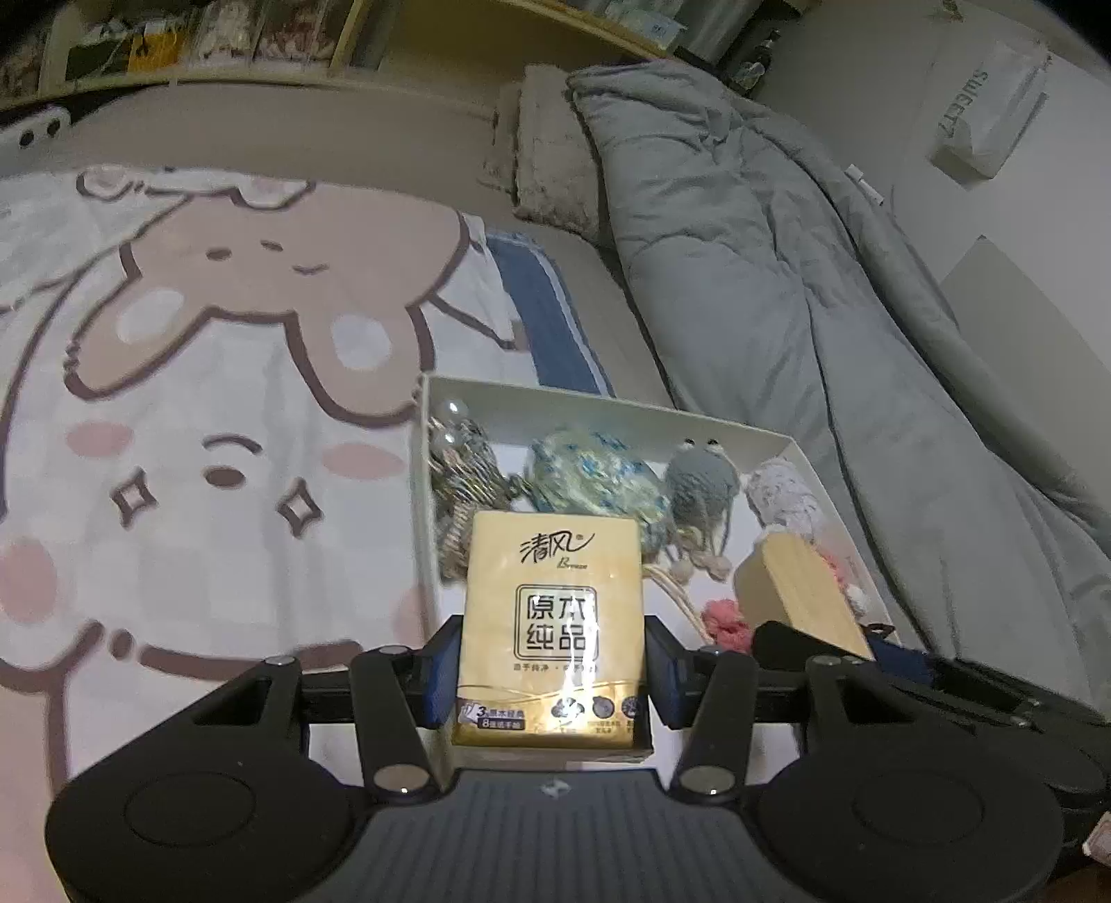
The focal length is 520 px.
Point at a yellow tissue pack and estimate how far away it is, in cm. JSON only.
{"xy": [553, 619], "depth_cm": 13.5}
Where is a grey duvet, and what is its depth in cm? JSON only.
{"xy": [789, 312], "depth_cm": 49.4}
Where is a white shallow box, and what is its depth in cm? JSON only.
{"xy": [514, 415], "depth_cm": 32.1}
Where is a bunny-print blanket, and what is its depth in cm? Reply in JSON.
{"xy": [214, 346], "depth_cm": 28.3}
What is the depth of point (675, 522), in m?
0.344
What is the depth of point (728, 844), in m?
0.048
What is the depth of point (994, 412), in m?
0.489
